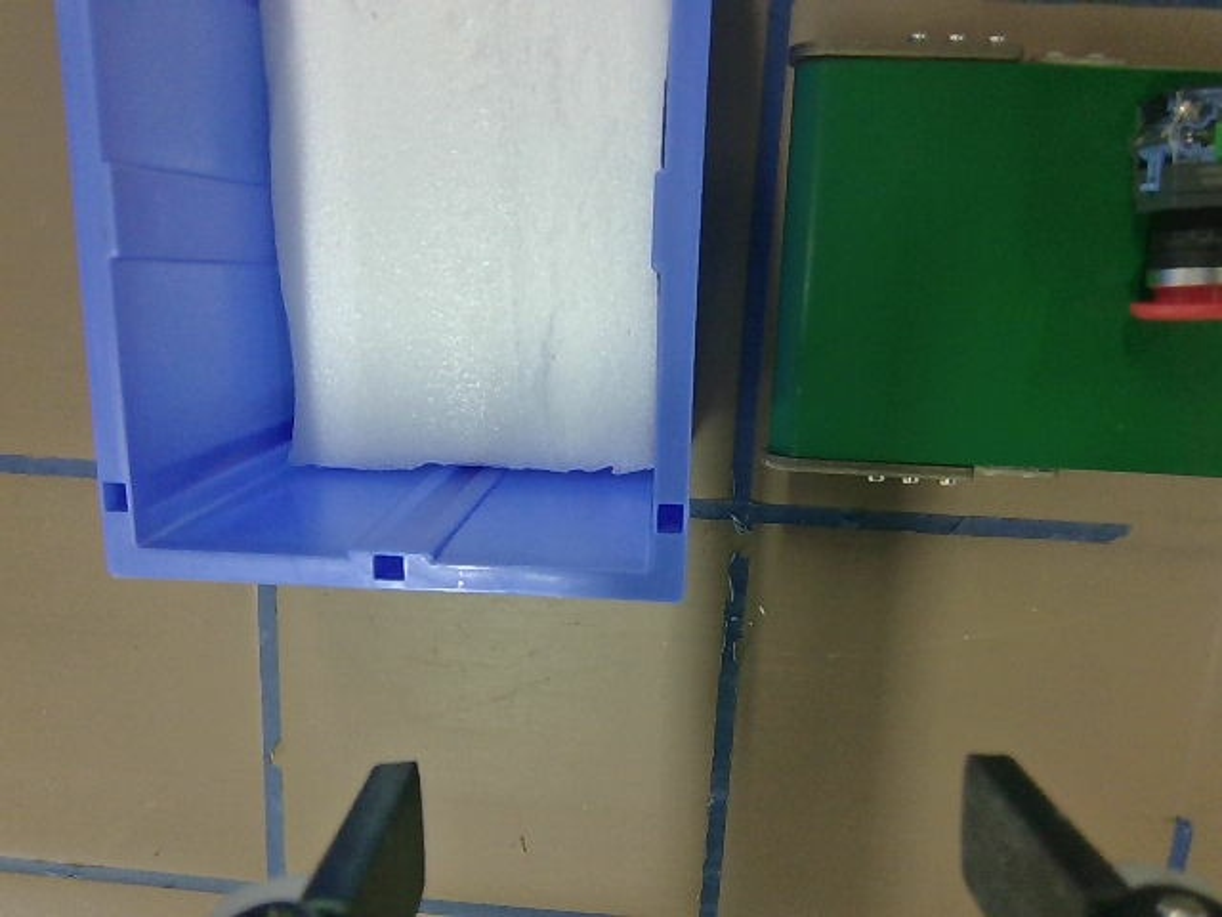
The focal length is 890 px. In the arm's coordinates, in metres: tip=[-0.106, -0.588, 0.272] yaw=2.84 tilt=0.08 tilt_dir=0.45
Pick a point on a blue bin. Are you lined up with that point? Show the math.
Blue bin: at (205, 501)
Where the gripper would land: (678, 565)
Gap right in the picture ≈ -0.184 m
Gap up in the picture ≈ 0.014 m
Picture right, in the arm's axes = (cos(yaw), sin(yaw)) = (cos(2.84), sin(2.84)) = (-0.955, 0.297)
Picture up, in the arm's axes = (-sin(yaw), cos(yaw)) = (-0.297, -0.955)
Move = gap right × picture right + gap up × picture up = -0.184 × (-0.955, 0.297) + 0.014 × (-0.297, -0.955) = (0.172, -0.068) m
New position = tip + move = (-0.106, -0.588) + (0.172, -0.068) = (0.066, -0.656) m
Length of the move = √(0.172² + (-0.068)²) = 0.185 m
Lined up (within 0.02 m)? 0.185 ≥ 0.02, so no
